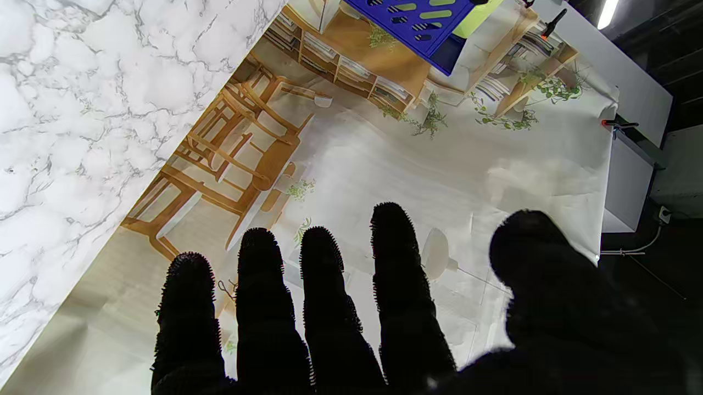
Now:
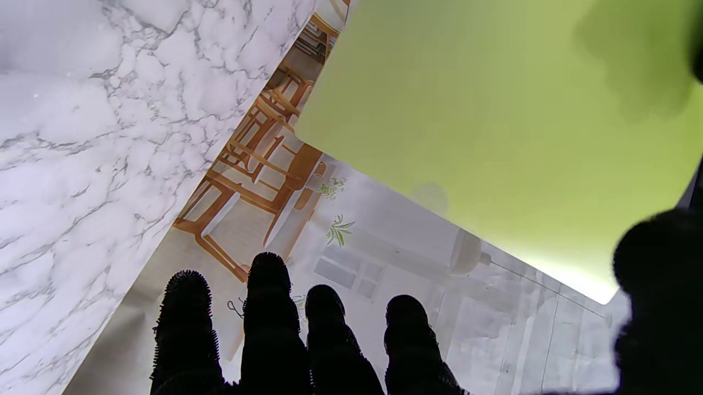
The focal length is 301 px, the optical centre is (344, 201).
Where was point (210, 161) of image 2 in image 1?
[163, 159]
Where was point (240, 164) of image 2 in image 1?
[203, 162]
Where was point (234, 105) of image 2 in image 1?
[192, 98]
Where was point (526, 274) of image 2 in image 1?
[491, 281]
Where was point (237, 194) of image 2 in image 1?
[198, 193]
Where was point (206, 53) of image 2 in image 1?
[152, 40]
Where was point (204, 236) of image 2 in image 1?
[160, 238]
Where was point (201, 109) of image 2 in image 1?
[149, 102]
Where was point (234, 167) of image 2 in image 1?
[196, 164]
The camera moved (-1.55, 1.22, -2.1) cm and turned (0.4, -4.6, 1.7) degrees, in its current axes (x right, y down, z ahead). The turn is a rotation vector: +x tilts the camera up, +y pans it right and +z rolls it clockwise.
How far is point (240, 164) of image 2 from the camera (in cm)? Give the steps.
Match in image 1: (203, 162)
Lens distortion: small
Corrected for the turn = (203, 162) rotated by (-0.4, 4.6, -1.7) degrees = (231, 169)
Disparity in x = 231 - 240 = -9 px, too small to triangulate
Estimated depth: about 71.0 cm
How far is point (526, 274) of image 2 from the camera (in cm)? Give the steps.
Match in image 1: (491, 281)
Lens distortion: small
Corrected for the turn = (491, 281) rotated by (-0.4, 4.6, -1.7) degrees = (525, 282)
Disparity in y = 282 - 274 = 8 px, too small to triangulate
Estimated depth: about 72.4 cm
